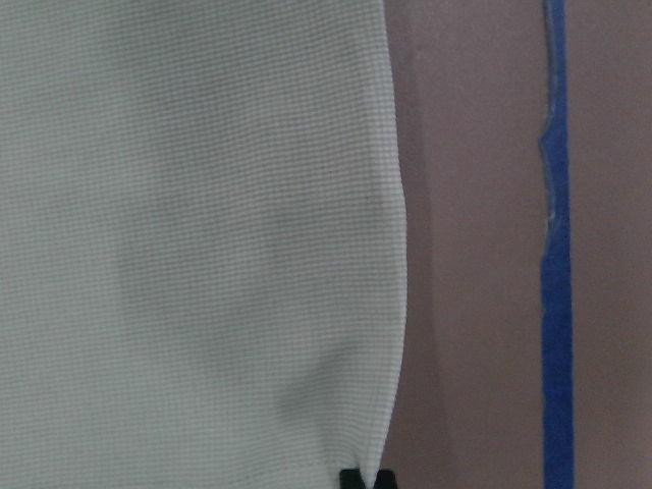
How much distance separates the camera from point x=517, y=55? Looking through the camera, point x=517, y=55 is about 159 millimeters away.
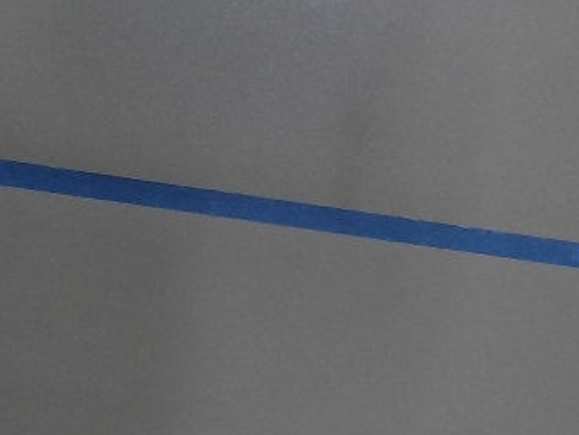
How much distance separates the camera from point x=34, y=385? Looking through the camera, point x=34, y=385 is about 294 millimeters away.
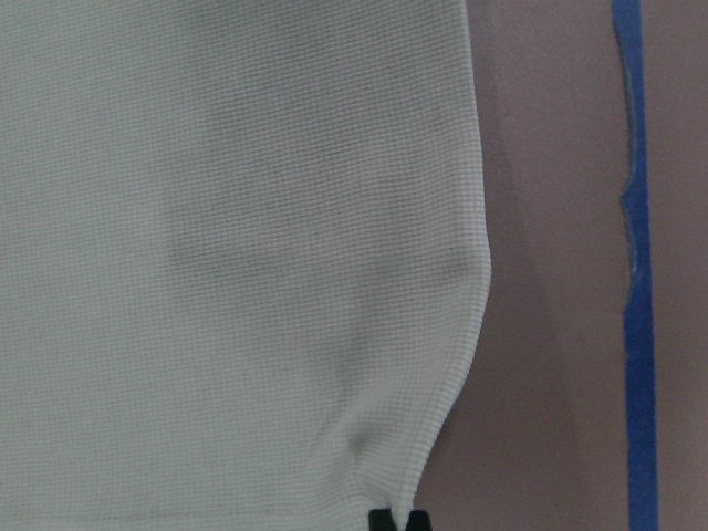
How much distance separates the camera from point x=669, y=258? Looking through the camera, point x=669, y=258 is about 181 millimeters away.
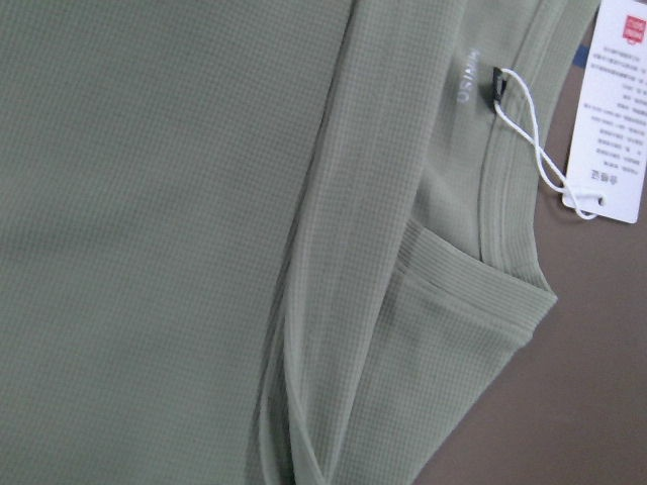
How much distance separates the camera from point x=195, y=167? Looking through the camera, point x=195, y=167 is about 177 millimeters away.
